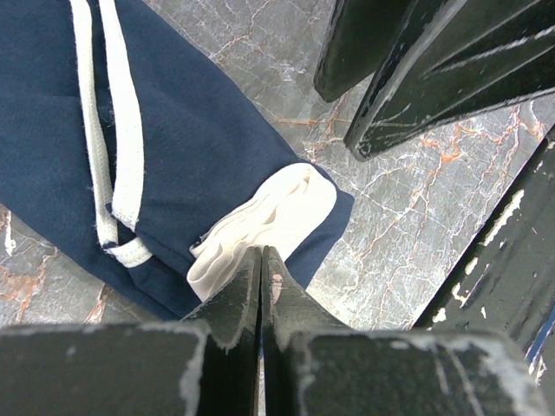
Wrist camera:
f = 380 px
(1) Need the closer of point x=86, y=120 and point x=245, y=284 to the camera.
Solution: Point x=245, y=284
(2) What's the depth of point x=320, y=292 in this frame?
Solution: About 16.9 centimetres
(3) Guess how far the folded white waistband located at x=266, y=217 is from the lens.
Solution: About 14.8 centimetres
